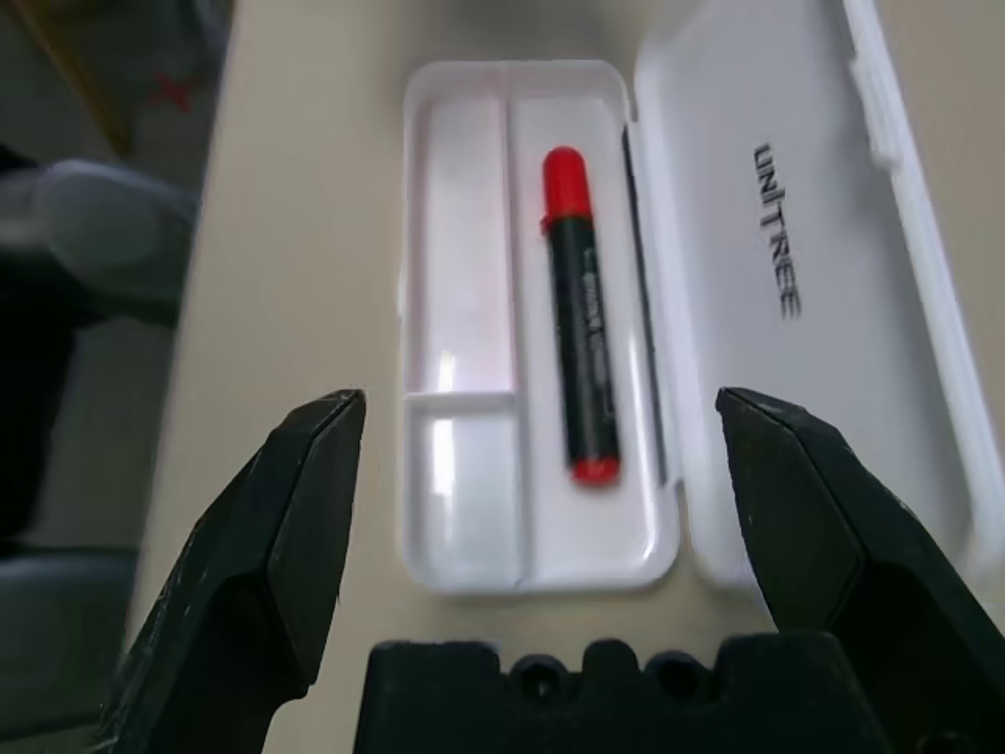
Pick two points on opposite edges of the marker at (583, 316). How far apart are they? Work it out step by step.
Actual size ≈ 1.6 cm
Endpoints: (557, 319), (603, 314)
Size in pixels = √((603 − 557)² + (319 − 314)²) = 46 px
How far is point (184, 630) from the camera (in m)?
0.07
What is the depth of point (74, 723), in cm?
32.2
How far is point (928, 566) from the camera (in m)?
0.07
